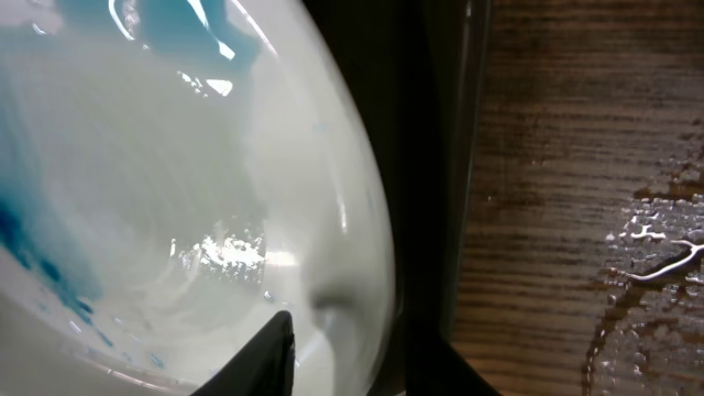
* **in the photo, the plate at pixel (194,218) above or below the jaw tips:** above
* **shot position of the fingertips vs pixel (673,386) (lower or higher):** higher
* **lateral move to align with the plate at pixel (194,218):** 4.6 cm left
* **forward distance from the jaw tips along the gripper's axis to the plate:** 2.1 cm
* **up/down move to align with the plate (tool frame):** 2.1 cm up
